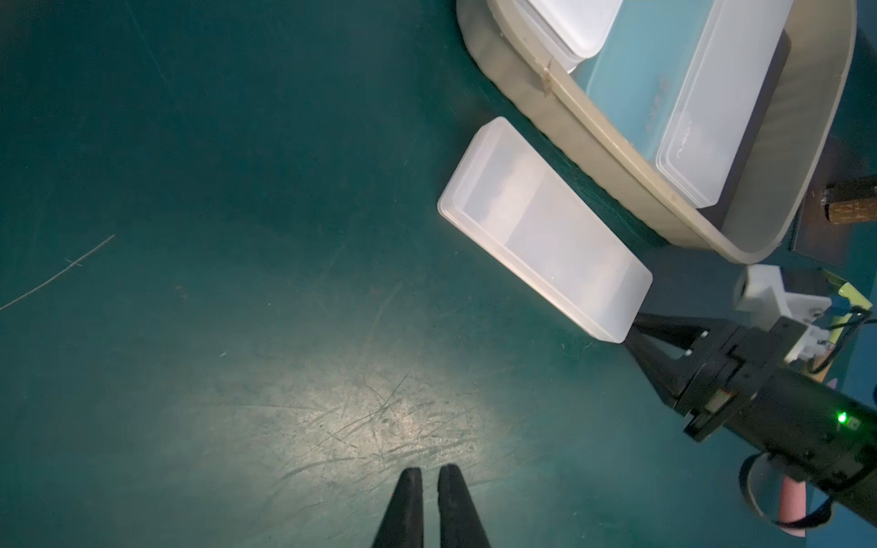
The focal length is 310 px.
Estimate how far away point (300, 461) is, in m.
0.20
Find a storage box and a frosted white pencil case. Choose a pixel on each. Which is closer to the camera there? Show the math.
Storage box: at (570, 128), depth: about 20.6 cm
Frosted white pencil case: at (546, 228), depth: about 22.9 cm
Compare the depths: 20.6 < 22.9
Answer: storage box
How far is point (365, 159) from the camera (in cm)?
19.3
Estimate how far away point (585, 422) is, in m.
0.29
